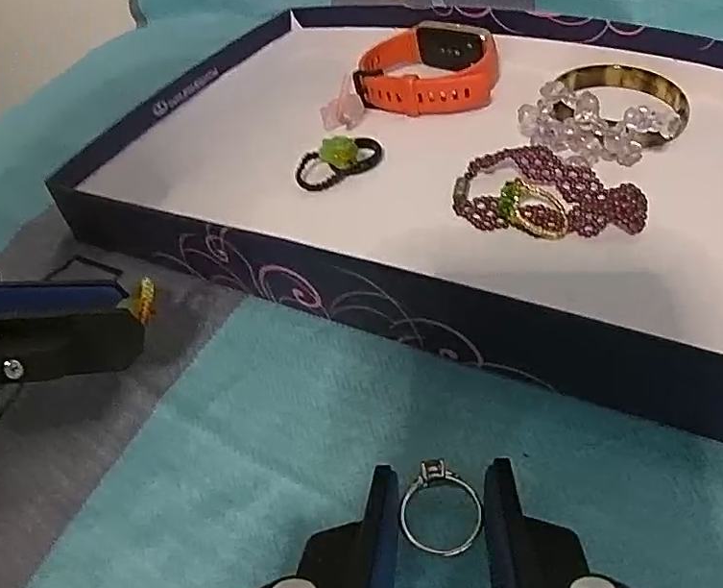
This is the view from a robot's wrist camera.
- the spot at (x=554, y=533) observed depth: 90 millimetres.
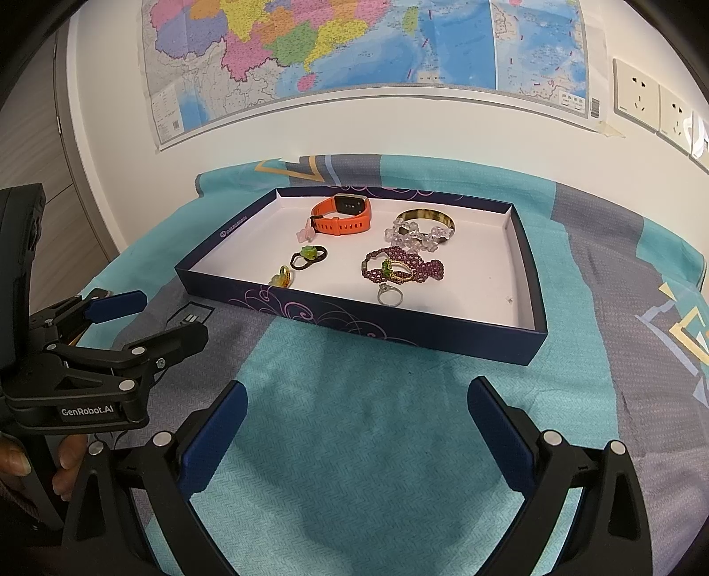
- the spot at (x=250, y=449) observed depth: 127 millimetres.
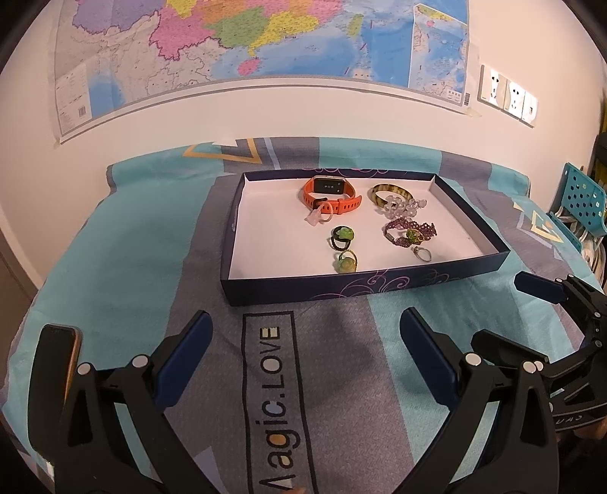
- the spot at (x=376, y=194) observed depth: 294 millimetres.
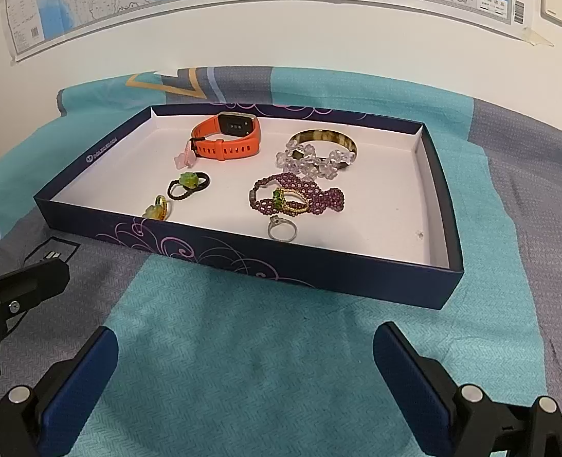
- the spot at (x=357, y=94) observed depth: 347 millimetres.
